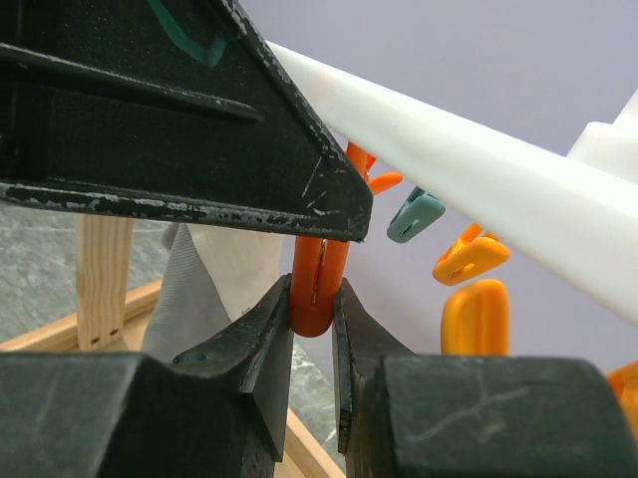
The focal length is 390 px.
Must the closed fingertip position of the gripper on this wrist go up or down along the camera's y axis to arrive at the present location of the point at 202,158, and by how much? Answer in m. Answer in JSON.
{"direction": "up", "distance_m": 0.035}

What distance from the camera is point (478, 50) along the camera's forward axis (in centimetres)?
36.4

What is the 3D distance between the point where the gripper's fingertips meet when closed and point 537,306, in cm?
30.7

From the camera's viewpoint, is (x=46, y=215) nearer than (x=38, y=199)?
No

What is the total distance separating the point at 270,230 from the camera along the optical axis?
0.088m

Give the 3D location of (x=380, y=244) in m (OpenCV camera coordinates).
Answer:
(0.065, 0.009, 0.476)

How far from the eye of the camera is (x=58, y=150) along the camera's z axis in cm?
7.5

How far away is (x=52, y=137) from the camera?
2.91 inches

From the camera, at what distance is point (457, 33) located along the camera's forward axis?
374 millimetres

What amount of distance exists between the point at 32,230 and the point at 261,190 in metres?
0.635

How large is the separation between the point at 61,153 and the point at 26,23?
22 millimetres

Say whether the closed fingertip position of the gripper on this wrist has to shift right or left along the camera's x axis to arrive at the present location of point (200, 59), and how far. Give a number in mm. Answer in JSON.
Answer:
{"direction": "left", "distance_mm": 20}

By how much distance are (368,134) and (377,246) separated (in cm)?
39.8

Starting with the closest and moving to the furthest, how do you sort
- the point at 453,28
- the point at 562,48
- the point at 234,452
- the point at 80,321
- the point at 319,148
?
the point at 234,452 → the point at 319,148 → the point at 562,48 → the point at 453,28 → the point at 80,321

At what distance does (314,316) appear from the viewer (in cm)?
12.2

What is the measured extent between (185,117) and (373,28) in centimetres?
40.9

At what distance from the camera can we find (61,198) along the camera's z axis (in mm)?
68

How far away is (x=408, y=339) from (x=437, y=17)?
353 millimetres

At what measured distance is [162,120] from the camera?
79mm

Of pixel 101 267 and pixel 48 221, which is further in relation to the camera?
pixel 48 221

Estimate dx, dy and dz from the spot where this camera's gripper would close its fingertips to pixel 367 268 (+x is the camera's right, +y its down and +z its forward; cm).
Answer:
(5.7, 2.1, 34.7)

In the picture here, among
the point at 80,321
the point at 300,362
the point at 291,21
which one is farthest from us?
the point at 300,362

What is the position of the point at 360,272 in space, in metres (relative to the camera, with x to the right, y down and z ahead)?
(0.043, 0.045, 0.505)

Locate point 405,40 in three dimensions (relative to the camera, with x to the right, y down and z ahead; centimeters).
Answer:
(8.2, -20.5, 40.6)

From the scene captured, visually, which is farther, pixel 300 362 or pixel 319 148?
pixel 300 362

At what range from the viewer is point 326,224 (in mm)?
93
